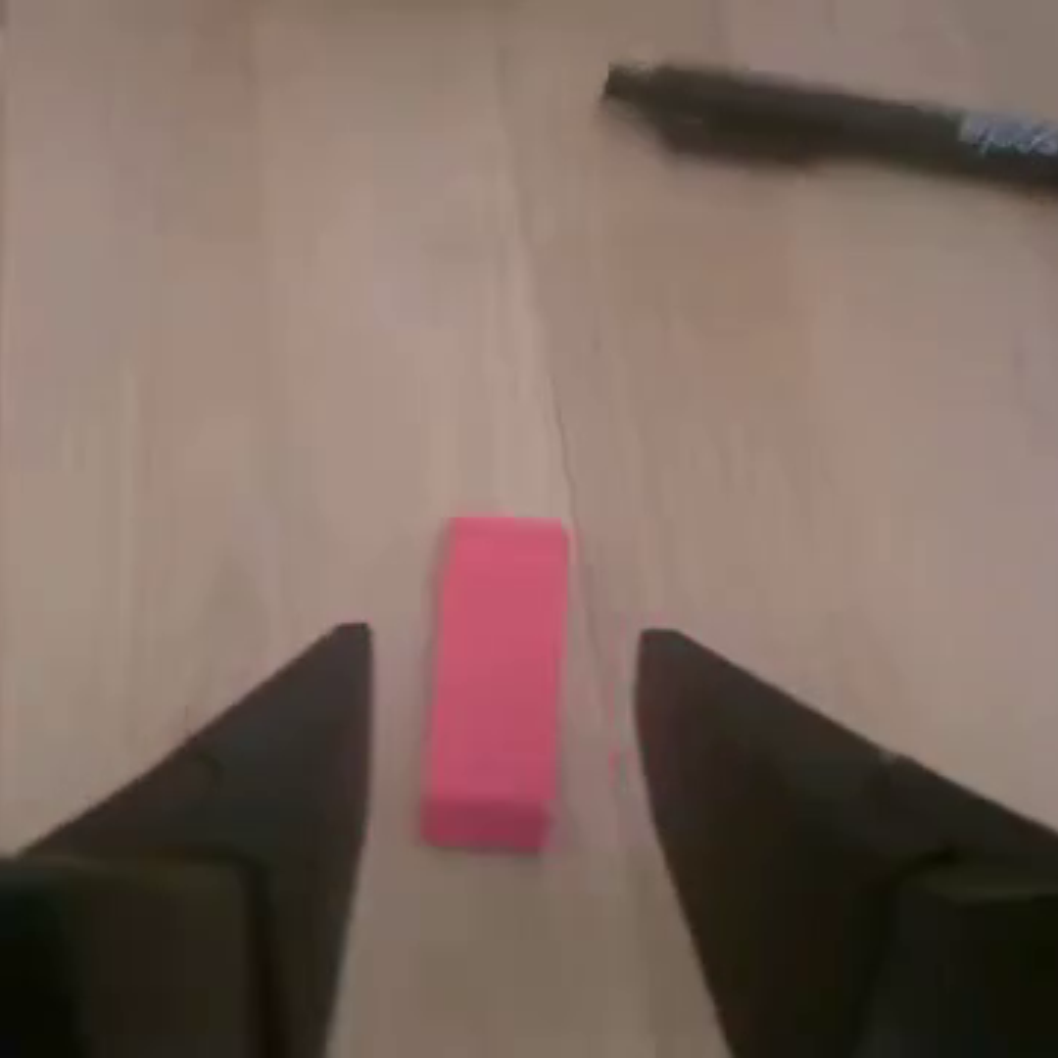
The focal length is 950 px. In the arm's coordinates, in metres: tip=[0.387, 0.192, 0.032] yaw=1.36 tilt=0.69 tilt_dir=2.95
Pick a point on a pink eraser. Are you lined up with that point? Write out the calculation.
Pink eraser: at (498, 721)
Spot straight below the gripper: (492, 725)
Error right in the picture ≈ 0.001 m
Error up in the picture ≈ 0.001 m
Picture right, in the arm's axes = (cos(yaw), sin(yaw)) = (cos(1.36), sin(1.36)) = (0.209, 0.978)
Picture up, in the arm's axes = (-sin(yaw), cos(yaw)) = (-0.978, 0.209)
Move = error right × picture right + error up × picture up = 0.001 × (0.209, 0.978) + 0.001 × (-0.978, 0.209) = (-0.001, 0.001) m
New position = tip + move = (0.387, 0.192) + (-0.001, 0.001) = (0.386, 0.193) m
Distance to move = √((-0.001)² + 0.001²) = 0.001 m
Lined up (within 0.02 m)? 0.001 < 0.02, so yes
